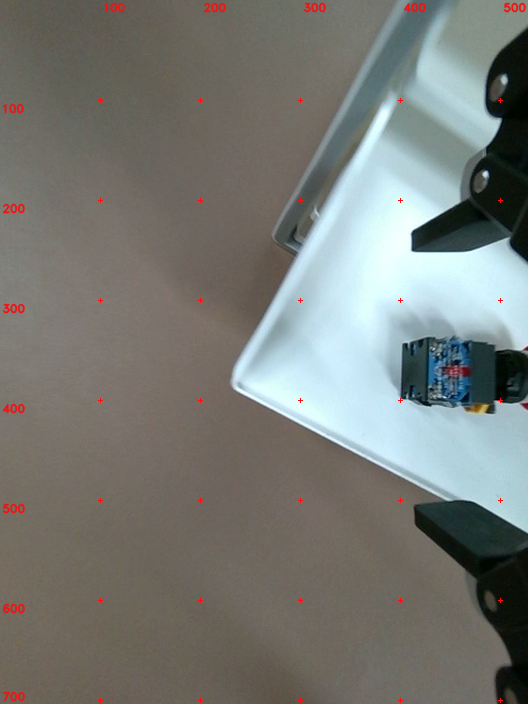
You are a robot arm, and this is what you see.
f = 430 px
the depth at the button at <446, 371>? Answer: ~222 mm
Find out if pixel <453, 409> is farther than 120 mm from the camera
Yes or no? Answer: yes
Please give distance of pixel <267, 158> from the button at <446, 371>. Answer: ~271 mm
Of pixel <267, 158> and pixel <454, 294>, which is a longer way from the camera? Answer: pixel <267, 158>
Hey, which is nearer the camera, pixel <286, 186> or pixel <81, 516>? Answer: pixel <81, 516>
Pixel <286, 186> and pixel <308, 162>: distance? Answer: ~33 mm
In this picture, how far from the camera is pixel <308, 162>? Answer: ~401 mm
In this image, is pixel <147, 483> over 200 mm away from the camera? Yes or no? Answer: yes
